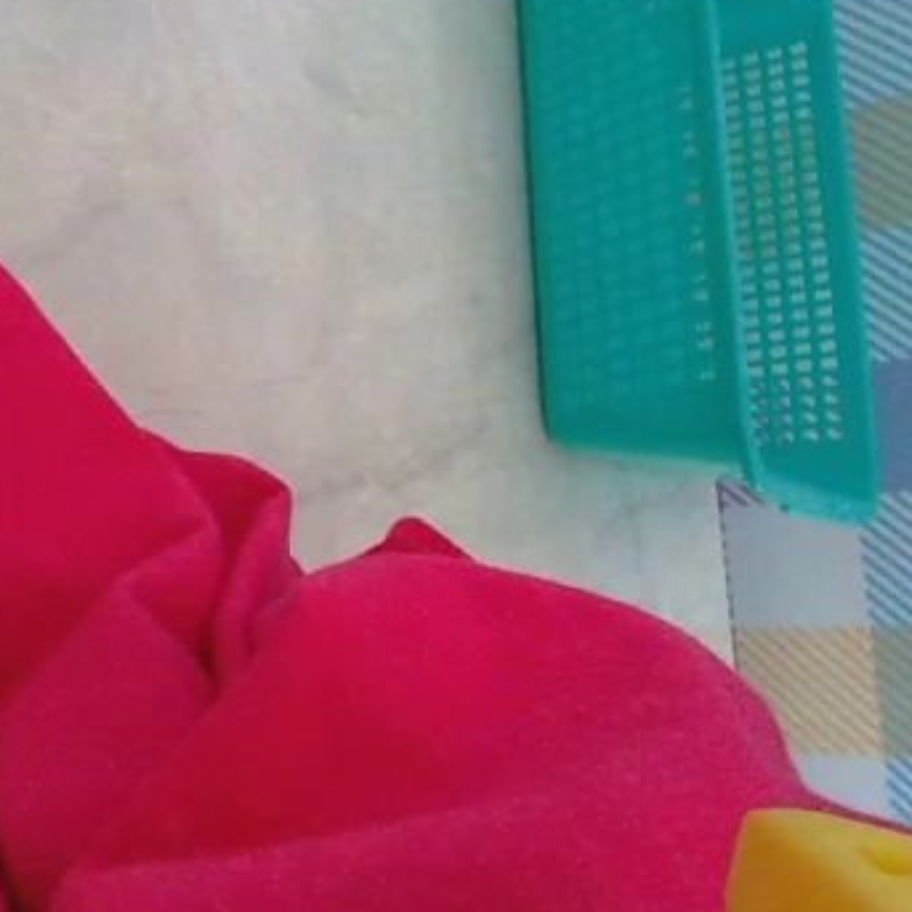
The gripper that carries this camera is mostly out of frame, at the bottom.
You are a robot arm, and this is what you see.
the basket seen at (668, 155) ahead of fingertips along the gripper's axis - 39.5 centimetres
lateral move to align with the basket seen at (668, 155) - Right by 15.6 centimetres
